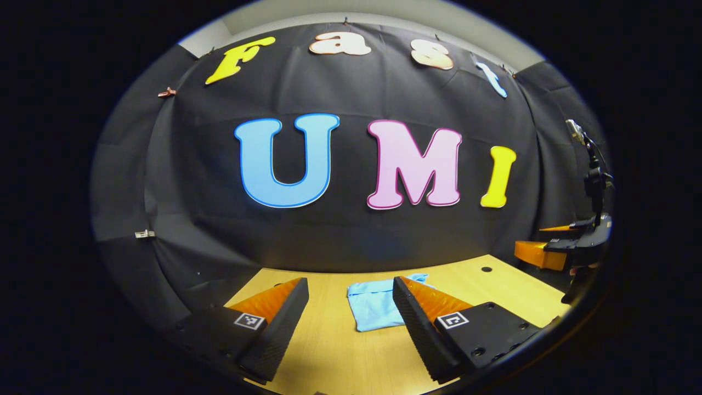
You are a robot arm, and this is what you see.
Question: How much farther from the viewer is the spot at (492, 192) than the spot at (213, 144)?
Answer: 13.1 cm

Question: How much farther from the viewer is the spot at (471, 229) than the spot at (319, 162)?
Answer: 11.5 cm

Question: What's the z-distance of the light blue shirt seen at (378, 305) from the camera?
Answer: 45.2 cm

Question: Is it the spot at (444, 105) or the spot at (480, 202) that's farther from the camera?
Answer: The spot at (480, 202)

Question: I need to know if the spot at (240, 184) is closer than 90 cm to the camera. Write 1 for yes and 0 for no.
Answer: 1

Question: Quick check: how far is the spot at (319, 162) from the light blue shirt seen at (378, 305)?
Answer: 52.0 cm

